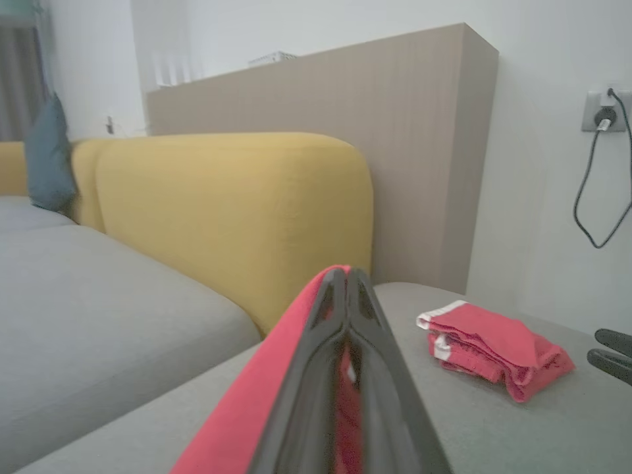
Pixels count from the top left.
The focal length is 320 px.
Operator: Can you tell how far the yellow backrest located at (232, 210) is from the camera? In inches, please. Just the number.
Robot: 27.7
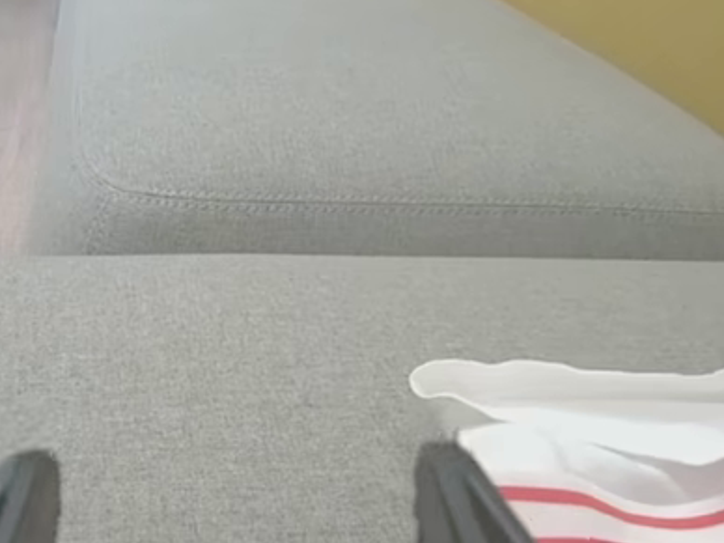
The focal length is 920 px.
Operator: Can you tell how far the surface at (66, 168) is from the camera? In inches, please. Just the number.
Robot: 25.1
